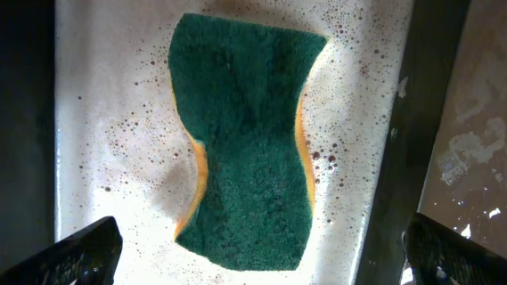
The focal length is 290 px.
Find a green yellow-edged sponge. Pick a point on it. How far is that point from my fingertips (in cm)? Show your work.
Where the fingertips would meet: at (261, 231), depth ≈ 9.5 cm
Green yellow-edged sponge: at (245, 142), depth ≈ 12.6 cm
Forward = object depth - fingertip depth = 12.6 - 9.5 = 3.1 cm
Right of the fingertips ≈ -0.7 cm
Down from the fingertips ≈ -2.8 cm
Distance = sqrt(forward^2 + right^2 + down^2) = sqrt(3.1^2 + (-0.7)^2 + (-2.8)^2) = 4.2 cm
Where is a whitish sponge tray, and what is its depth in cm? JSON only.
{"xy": [112, 101], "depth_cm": 15.1}
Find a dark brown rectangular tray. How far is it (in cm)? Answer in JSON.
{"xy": [494, 146], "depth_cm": 16.4}
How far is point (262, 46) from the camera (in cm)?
11.7
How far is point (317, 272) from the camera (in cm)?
17.0
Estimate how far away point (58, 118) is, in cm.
15.1
